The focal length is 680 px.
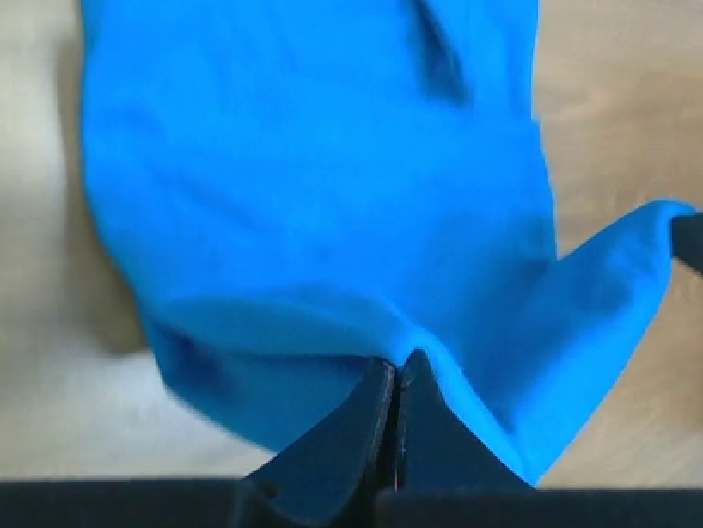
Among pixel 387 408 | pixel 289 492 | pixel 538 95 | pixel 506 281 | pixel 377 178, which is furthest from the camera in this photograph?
pixel 538 95

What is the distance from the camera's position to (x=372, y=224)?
281mm

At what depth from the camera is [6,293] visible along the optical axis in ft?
0.707

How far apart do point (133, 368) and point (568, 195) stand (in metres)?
0.251

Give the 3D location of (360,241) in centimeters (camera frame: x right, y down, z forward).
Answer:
(0.4, -0.9, 27.8)

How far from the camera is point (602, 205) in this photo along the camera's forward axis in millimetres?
395

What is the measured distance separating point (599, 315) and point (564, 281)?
25 millimetres

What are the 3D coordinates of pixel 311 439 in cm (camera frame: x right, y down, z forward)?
(-0.5, 2.4, 9.4)

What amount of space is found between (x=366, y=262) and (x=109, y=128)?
0.358 feet

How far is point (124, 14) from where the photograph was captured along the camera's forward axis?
222 mm

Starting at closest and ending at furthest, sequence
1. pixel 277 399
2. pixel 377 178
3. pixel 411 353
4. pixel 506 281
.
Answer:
1. pixel 411 353
2. pixel 277 399
3. pixel 377 178
4. pixel 506 281

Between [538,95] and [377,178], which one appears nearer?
[377,178]

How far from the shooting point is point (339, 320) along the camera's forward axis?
0.510 ft

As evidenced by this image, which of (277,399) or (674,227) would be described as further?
(674,227)

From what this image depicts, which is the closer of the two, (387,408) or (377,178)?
(387,408)

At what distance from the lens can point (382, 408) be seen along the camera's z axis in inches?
4.17

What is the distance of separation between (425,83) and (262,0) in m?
0.080

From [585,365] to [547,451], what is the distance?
32 mm

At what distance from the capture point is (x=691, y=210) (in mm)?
241

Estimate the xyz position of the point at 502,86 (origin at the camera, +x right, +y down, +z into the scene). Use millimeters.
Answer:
(73, -86, 321)

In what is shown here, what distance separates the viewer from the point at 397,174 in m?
0.288

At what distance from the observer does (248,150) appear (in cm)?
24.7

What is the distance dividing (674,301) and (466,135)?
245 millimetres
